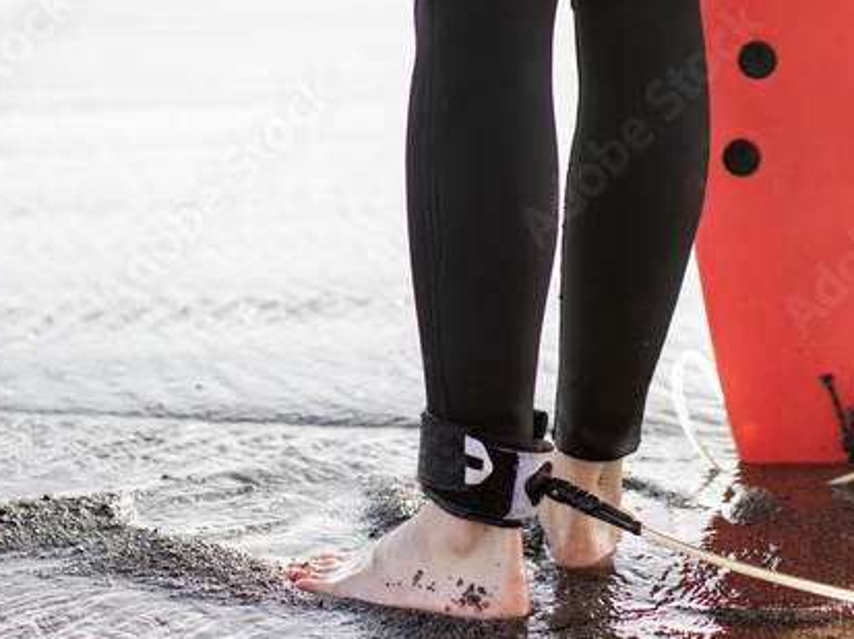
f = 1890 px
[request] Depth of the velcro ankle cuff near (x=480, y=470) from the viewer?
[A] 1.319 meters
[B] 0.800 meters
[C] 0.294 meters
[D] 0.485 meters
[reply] A
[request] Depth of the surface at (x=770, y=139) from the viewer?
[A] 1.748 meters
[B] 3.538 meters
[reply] A
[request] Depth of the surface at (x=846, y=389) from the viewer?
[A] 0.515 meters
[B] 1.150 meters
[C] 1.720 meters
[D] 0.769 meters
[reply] C
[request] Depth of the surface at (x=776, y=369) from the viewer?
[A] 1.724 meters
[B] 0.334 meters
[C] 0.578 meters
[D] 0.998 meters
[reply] A
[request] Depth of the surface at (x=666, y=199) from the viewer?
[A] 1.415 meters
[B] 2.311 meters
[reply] A
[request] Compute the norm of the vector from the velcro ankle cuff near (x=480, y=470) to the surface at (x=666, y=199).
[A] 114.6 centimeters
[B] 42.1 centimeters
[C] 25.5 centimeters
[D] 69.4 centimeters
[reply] C
